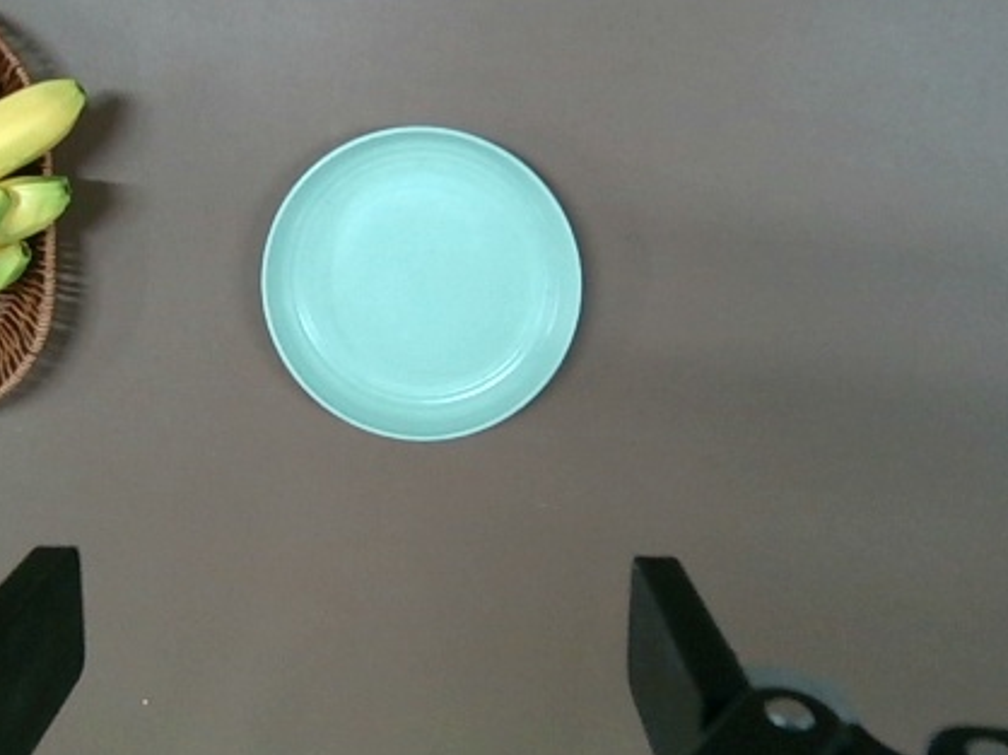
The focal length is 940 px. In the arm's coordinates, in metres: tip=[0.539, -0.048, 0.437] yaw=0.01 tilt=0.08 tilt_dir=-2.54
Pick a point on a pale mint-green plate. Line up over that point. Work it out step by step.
Pale mint-green plate: at (420, 256)
Going straight down, the gripper lands at: (444, 260)
Error right in the image ≈ -0.015 m
Error up in the image ≈ 0.002 m
Image right, in the arm's axes = (cos(yaw), sin(yaw)) = (cos(0.01), sin(0.01)) = (1.000, 0.010)
Image up, in the arm's axes = (-sin(yaw), cos(yaw)) = (-0.010, 1.000)
Move = error right * image right + error up * image up = -0.015 * (1.000, 0.010) + 0.002 * (-0.010, 1.000) = (-0.015, 0.002) m
New position = tip + move = (0.539, -0.048) + (-0.015, 0.002) = (0.524, -0.046) m
Distance to move = sqrt((-0.015)^2 + 0.002^2) = 0.015 m
Lined up to begin with (within 0.02 m)? 0.015 < 0.02, so yes
